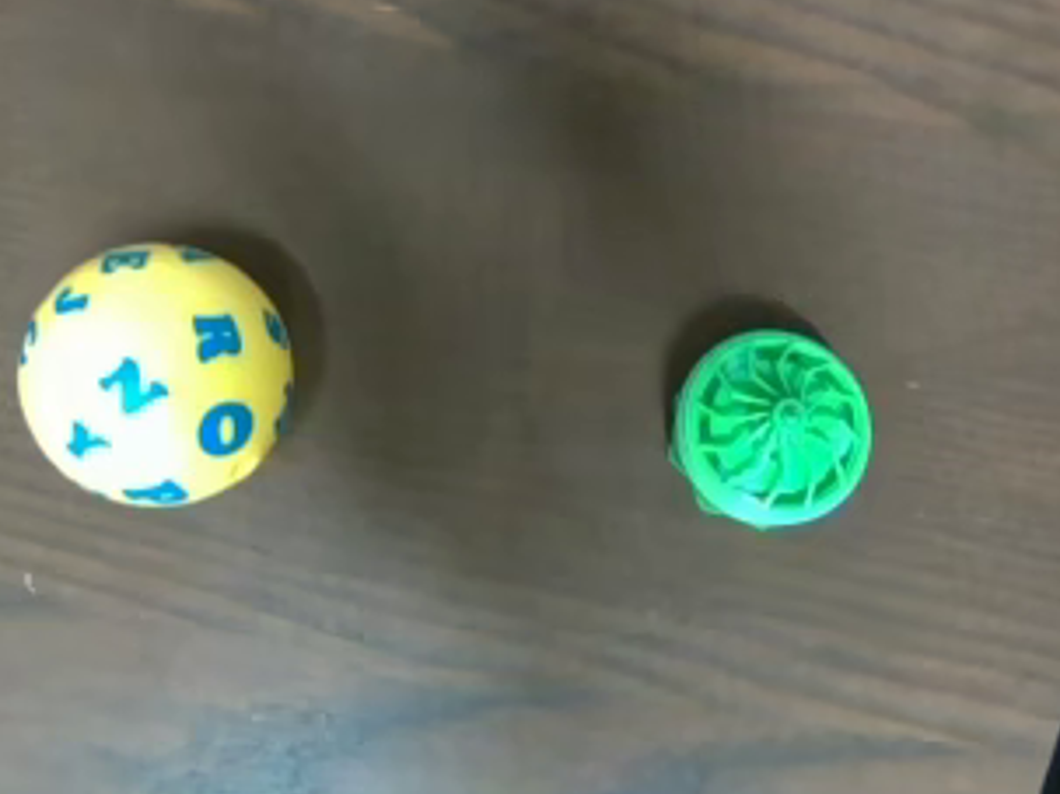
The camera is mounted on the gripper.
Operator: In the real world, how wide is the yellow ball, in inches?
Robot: 2.5
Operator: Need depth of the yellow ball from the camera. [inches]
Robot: 10.1
